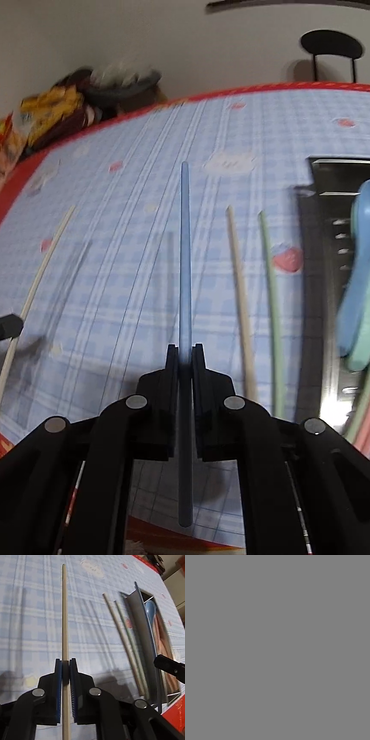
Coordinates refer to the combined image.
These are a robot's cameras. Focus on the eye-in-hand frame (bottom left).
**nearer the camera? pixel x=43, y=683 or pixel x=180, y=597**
Pixel x=43, y=683

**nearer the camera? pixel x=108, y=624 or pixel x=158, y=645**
Pixel x=108, y=624

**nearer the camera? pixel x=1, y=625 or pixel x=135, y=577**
Pixel x=1, y=625

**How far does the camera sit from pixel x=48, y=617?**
20.5 cm

